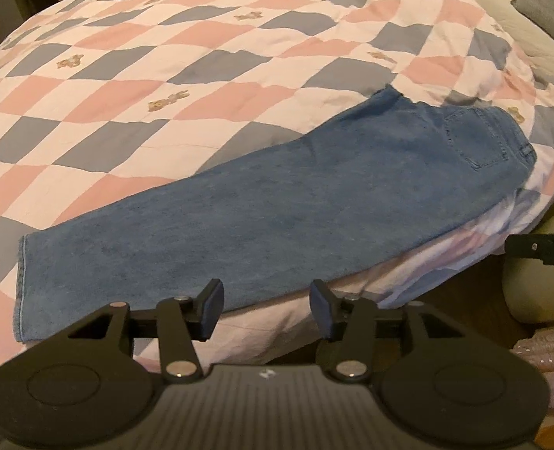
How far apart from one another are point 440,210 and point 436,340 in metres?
0.378

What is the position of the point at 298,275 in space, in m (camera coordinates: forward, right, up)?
(0.333, 0.025, -0.058)

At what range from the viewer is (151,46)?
54.0cm

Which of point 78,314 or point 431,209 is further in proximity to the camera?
point 431,209

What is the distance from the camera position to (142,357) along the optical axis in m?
0.279

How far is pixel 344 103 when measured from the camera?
0.472 metres

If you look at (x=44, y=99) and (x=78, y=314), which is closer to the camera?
(x=78, y=314)

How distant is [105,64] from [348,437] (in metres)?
0.747

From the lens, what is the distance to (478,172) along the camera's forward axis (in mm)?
410

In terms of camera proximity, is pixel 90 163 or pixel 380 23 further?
pixel 380 23

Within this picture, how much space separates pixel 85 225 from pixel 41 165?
208 millimetres

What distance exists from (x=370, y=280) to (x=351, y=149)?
0.193 m

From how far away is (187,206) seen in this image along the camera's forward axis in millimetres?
364

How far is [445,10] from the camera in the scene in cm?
53.5

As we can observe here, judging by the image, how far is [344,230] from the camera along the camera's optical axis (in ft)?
1.192

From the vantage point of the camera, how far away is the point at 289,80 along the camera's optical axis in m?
0.498

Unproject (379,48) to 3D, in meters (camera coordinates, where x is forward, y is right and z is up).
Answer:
(0.583, 0.252, 0.428)

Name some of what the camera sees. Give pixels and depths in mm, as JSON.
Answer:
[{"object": "hem", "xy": [22, 278], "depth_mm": 291}, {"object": "quilted bed", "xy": [156, 64], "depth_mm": 515}, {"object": "jeans", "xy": [273, 216], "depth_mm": 366}]
